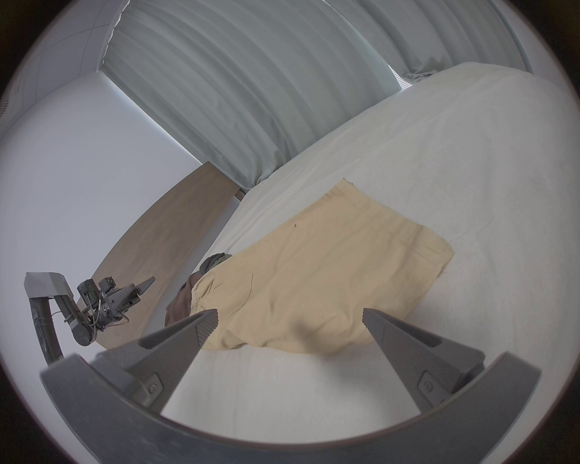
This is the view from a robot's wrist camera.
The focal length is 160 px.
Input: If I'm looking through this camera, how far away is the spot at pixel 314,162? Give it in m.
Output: I'd say 0.607 meters.
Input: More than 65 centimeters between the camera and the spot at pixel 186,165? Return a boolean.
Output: True
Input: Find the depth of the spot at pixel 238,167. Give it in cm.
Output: The spot at pixel 238,167 sits about 124.0 centimeters away.
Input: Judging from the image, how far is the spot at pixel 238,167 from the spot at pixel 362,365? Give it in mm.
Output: About 1409 millimeters, straight-line.
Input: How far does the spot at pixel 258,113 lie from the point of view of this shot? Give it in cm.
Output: That's 91.4 centimeters.
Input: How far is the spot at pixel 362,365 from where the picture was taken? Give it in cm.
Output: Its depth is about 10.5 centimeters.
